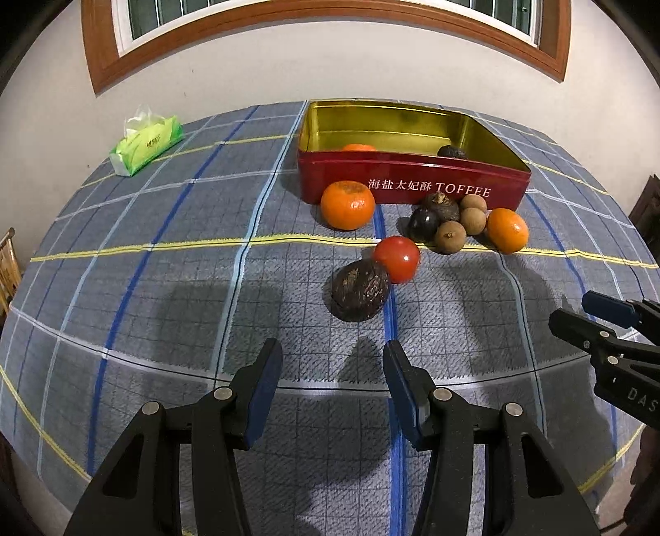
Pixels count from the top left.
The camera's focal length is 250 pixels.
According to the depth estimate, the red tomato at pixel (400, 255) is 15.2 centimetres from the camera.
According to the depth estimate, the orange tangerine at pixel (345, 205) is 17.8 centimetres from the camera.
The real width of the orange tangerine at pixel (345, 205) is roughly 4.1 centimetres.
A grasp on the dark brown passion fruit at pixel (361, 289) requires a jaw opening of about 3.4 centimetres.
